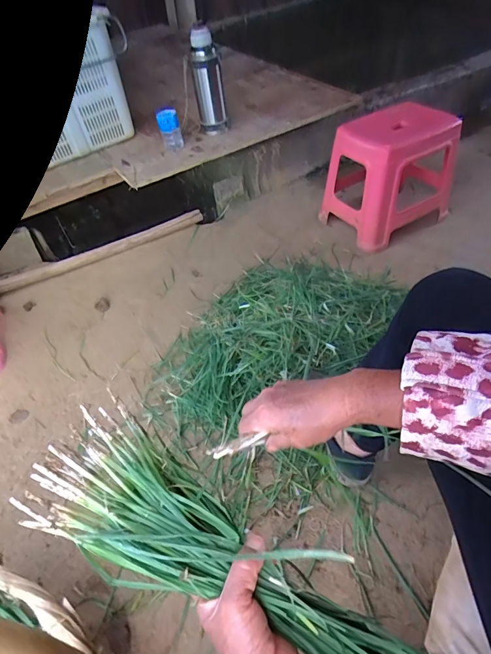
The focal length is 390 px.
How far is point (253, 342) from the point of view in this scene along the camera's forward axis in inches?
32.97

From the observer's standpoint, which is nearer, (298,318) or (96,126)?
(298,318)

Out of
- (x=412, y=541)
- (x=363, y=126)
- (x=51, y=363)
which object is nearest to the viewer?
(x=412, y=541)

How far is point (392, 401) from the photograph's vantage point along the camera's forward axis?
0.336 meters

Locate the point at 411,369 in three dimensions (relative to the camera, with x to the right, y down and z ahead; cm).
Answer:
(14.2, 3.6, 33.4)

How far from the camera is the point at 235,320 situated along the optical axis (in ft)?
3.202

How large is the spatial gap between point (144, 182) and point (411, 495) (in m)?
1.064

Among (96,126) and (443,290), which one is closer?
(443,290)

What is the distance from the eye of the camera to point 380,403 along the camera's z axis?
0.339 metres

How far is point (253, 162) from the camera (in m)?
1.485

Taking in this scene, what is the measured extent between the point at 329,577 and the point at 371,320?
21.00 inches

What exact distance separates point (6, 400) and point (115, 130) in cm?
95.8

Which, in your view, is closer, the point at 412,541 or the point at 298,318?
the point at 412,541

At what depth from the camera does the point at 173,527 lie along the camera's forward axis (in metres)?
0.352

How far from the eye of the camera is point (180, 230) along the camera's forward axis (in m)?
1.371

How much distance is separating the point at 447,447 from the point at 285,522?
1.611 ft

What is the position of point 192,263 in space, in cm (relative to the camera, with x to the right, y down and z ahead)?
(-17.1, -20.7, 127.3)

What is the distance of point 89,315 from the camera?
1131mm

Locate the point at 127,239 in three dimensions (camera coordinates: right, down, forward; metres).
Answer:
(-0.398, -0.294, 1.322)

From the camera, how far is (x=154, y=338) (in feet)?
3.459

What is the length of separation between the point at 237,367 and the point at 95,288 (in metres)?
0.597

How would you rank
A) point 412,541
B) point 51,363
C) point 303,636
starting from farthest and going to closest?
point 51,363 → point 412,541 → point 303,636

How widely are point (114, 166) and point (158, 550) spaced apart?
1.234 m
